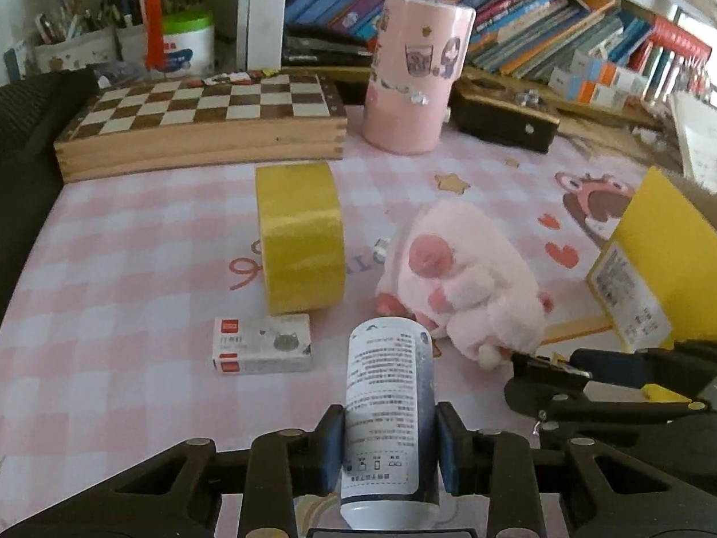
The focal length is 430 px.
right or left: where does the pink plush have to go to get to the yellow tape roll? left
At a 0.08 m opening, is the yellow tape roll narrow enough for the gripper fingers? Yes.
